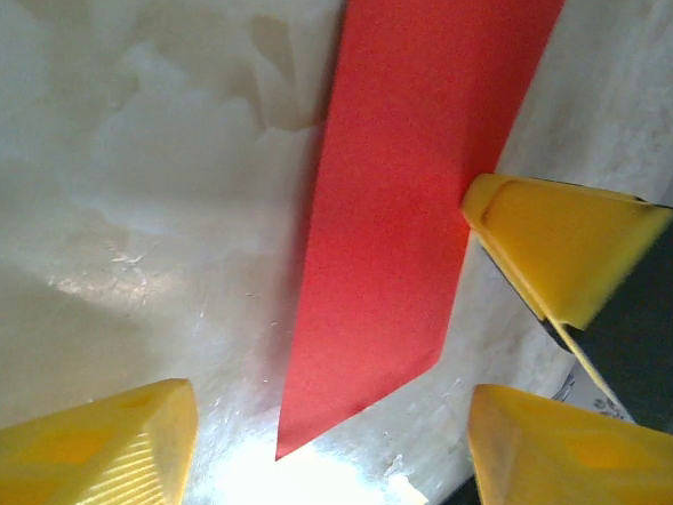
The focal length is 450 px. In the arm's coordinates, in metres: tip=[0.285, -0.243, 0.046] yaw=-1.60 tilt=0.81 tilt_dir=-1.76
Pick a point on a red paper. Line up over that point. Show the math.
Red paper: at (445, 39)
Spot straight below the gripper: (243, 330)
Offset right in the image ≈ 0.069 m
Offset up in the image ≈ 0.060 m
Image right, in the arm's axes = (cos(yaw), sin(yaw)) = (cos(-1.60), sin(-1.60)) = (-0.029, -1.000)
Image up, in the arm's axes = (-sin(yaw), cos(yaw)) = (1.000, -0.029)
Move = offset right × image right + offset up × image up = 0.069 × (-0.029, -1.000) + 0.060 × (1.000, -0.029) = (0.058, -0.071) m
Target = tip + move = (0.285, -0.243) + (0.058, -0.071) = (0.343, -0.314) m
Distance to move = √(0.058² + (-0.071)²) = 0.092 m
Lined up to begin with (within 0.02 m)? 0.092 ≥ 0.02, so no
